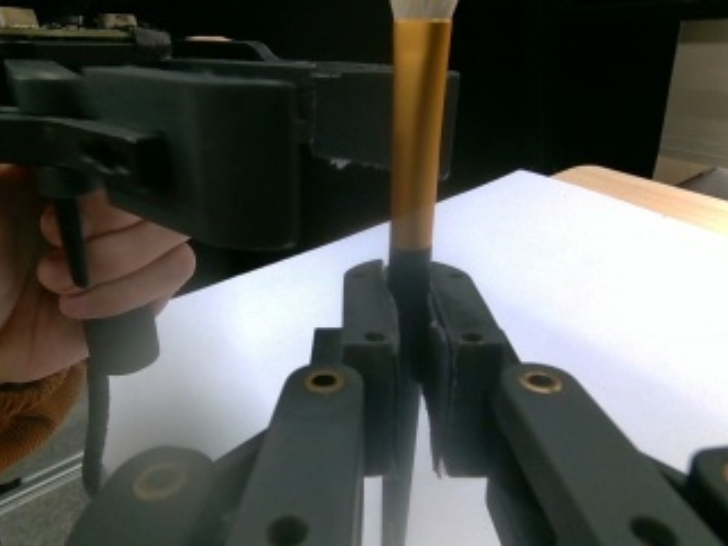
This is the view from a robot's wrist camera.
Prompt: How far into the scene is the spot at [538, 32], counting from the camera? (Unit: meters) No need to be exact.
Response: 1.08 meters

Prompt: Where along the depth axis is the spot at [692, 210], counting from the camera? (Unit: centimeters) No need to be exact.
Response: 49 centimeters

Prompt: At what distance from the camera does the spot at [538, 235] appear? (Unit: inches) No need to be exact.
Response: 18 inches

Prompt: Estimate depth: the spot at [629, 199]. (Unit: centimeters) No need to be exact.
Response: 54 centimeters

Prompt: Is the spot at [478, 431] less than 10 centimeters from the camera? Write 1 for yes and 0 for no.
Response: 1

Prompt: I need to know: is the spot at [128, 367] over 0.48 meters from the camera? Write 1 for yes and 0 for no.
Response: 0

